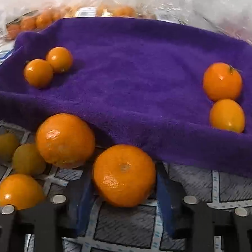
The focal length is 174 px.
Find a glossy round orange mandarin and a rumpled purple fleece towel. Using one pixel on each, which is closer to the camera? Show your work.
Glossy round orange mandarin: at (124, 175), depth: about 9.6 cm
Rumpled purple fleece towel: at (135, 88), depth: about 17.9 cm
Compare the depths: 9.6 < 17.9
Closer to the camera: glossy round orange mandarin
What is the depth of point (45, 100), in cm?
12.5
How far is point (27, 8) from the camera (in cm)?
26.6
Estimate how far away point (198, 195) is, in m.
0.112
